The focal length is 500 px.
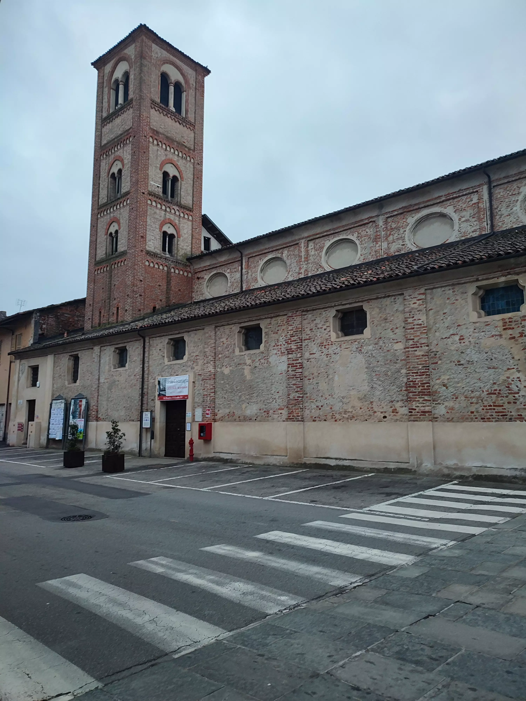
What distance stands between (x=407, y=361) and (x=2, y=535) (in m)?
10.7

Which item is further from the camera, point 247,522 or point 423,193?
point 423,193

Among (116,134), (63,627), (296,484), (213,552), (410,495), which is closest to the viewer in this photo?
(63,627)

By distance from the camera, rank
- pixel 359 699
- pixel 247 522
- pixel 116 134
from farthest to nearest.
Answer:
pixel 116 134, pixel 247 522, pixel 359 699

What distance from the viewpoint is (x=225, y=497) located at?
10.9m

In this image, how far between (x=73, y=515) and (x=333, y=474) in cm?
767

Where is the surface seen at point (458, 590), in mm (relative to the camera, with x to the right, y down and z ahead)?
(1800, 2213, 4617)

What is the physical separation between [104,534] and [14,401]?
26.9 meters

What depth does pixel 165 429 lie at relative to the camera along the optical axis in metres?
21.5

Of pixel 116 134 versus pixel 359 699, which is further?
pixel 116 134

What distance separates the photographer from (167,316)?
77.6ft

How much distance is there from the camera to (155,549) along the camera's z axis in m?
6.54

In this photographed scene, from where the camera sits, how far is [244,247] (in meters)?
25.3

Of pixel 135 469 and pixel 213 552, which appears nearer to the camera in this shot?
pixel 213 552

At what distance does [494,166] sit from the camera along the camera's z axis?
17266 millimetres

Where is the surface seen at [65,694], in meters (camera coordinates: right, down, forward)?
(-1.21, 2.12, 3.08)

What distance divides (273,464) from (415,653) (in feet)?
44.5

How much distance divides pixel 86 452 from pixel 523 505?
20396 millimetres

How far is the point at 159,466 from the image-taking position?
1786cm

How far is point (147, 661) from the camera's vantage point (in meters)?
3.46

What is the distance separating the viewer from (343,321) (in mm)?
16266

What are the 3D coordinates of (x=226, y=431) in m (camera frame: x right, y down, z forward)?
(-1.34, 2.99, 18.59)

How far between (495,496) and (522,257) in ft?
19.7
